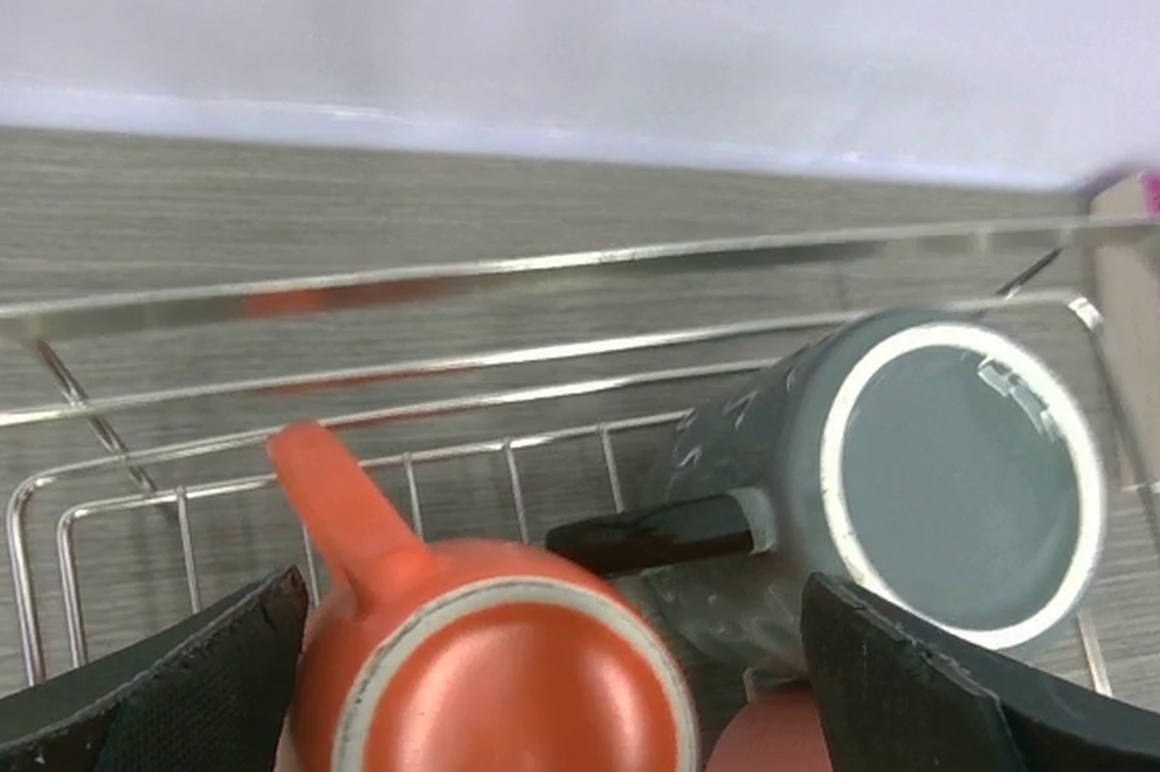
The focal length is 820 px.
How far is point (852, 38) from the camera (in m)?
0.250
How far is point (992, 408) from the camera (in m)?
0.177
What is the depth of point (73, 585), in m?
0.224
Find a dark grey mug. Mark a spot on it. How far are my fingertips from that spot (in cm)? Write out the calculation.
Where the fingertips would meet: at (562, 589), depth ≈ 14.9 cm
Dark grey mug: at (909, 458), depth ≈ 17.0 cm
Forward = object depth - fingertip depth = 17.0 - 14.9 = 2.1 cm
Right of the fingertips ≈ 7.2 cm
Down from the fingertips ≈ -2.5 cm
Distance = √(forward² + right² + down²) = √(2.1² + 7.2² + (-2.5)²) = 7.9 cm
